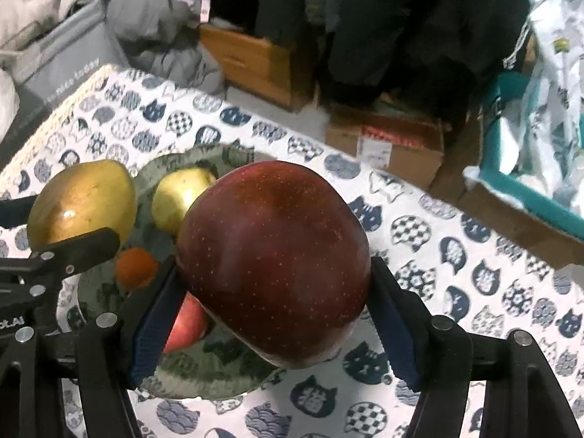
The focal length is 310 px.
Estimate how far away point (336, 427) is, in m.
0.184
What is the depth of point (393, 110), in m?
0.726
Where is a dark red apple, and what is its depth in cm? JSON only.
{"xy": [273, 259], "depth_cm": 8.6}
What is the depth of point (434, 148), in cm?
60.3
